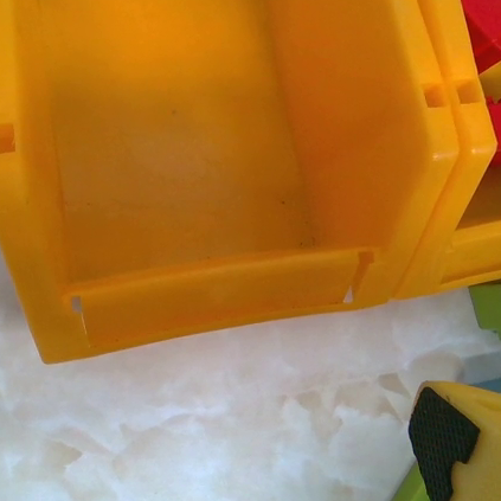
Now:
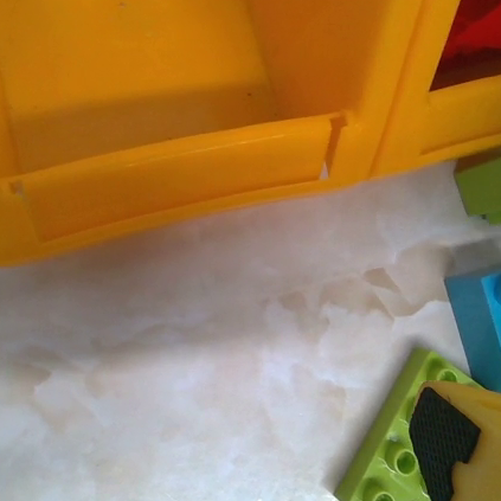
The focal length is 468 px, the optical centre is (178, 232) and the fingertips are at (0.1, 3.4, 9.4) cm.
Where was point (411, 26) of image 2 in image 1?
[440, 191]
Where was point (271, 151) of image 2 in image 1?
[303, 277]
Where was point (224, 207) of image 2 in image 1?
[256, 320]
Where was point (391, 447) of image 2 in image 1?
out of view
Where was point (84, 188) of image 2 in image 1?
[135, 302]
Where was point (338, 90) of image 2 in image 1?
[368, 227]
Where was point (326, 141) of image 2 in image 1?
[353, 271]
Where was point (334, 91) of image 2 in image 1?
[365, 228]
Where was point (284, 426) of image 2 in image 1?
out of view
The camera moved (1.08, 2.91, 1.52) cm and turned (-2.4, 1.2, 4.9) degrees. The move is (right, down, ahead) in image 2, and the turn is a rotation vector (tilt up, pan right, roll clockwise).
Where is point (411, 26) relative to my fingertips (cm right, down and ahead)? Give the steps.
Match in image 1: (440, 191)
Lens distortion: small
Corrected for the turn = (440, 191) rotated by (2.4, -1.2, -4.9) degrees = (423, 150)
Disparity in y = 150 - 26 = 124 px
Pixels from centre = 150 - 232 = -82 px
Depth = (focal length * move down - pixels from centre * move ahead) / disparity = (468 * 2.91 - (-82) * 1.52) / 124 = (1361.88 - (-124.64)) / 124 = 1486.52 / 124 = 12.0 cm
Right of the camera = (x - centre x) * depth / focal length = (411 - 178) * 12.0 / 468 = 6.0 cm
Down from the camera = (y - centre y) * depth / focal length = (26 - 232) * 12.0 / 468 = -5.3 cm
Offset = (right, down, depth) - fingertips = (6.0, -5.3, 12.0) - (0.1, 3.4, 9.4) = (5.9, -8.7, 2.6) cm
Between the fingers? no
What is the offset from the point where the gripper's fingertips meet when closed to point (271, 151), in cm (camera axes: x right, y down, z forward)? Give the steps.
Match in image 1: (303, 277)
Lens distortion: small
Corrected for the turn = (303, 277) rotated by (2.4, -1.2, -4.9) degrees = (295, 247)
Disparity in y = 247 - 151 = 96 px
Pixels from centre = 247 - 232 = 15 px
Depth = (focal length * move down - pixels from centre * move ahead) / disparity = (468 * 2.91 - 15 * 1.52) / 96 = (1361.88 - 22.8) / 96 = 1339.08 / 96 = 13.9 cm
Right of the camera = (x - centre x) * depth / focal length = (271 - 178) * 13.9 / 468 = 2.8 cm
Down from the camera = (y - centre y) * depth / focal length = (151 - 232) * 13.9 / 468 = -2.4 cm
Offset = (right, down, depth) - fingertips = (2.8, -2.4, 13.9) - (0.1, 3.4, 9.4) = (2.7, -5.8, 4.5) cm
Between the fingers? no
